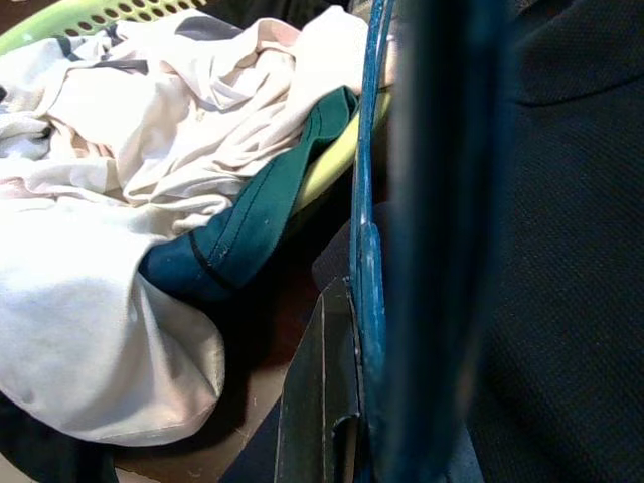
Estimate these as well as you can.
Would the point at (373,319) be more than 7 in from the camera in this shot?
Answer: no
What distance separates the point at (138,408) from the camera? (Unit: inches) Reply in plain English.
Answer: Depth: 6.8 in.
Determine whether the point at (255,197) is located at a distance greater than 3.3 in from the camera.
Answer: yes
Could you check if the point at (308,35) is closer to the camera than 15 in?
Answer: yes
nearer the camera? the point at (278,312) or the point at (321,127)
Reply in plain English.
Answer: The point at (321,127) is closest.
